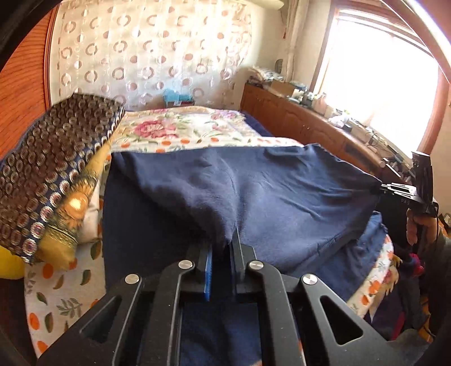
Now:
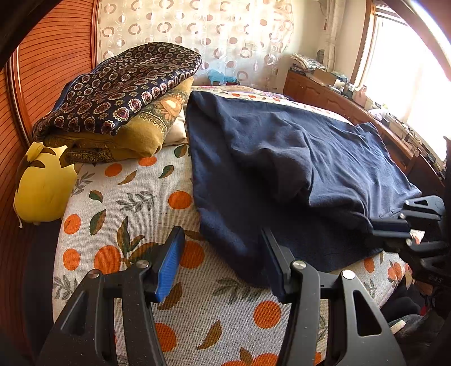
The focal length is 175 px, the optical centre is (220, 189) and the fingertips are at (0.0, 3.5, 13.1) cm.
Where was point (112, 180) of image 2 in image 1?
[49, 284]
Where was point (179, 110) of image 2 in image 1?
[86, 206]
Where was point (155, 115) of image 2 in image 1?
[59, 230]
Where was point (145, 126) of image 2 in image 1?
[53, 245]
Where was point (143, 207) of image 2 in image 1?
[75, 314]
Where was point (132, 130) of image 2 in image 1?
[45, 249]
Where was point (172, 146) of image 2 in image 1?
[88, 244]
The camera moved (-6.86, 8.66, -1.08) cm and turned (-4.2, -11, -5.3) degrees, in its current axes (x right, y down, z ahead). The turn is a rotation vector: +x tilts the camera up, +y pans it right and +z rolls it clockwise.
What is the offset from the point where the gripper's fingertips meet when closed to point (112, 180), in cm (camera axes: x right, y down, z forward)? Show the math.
Match in image 1: (49, 284)
Lens distortion: too large to triangulate
Estimated depth ≈ 14.6 cm
Right of the camera ≈ -10.5 cm
Down from the camera ≈ -0.8 cm
From the fingertips = (right, down, depth) - fingertips = (-10.5, -0.8, 14.6) - (0.0, 3.5, 13.1) = (-10.5, -4.3, 1.5) cm
Between the fingers? no
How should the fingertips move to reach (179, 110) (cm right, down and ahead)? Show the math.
Match in image 1: (86, 206)
Lens distortion: too large to triangulate
Estimated depth ≈ 18.6 cm
Right of the camera ≈ -4.8 cm
Down from the camera ≈ -9.2 cm
From the fingertips = (right, down, depth) - fingertips = (-4.8, -9.2, 18.6) - (0.0, 3.5, 13.1) = (-4.8, -12.7, 5.5) cm
Between the fingers? no
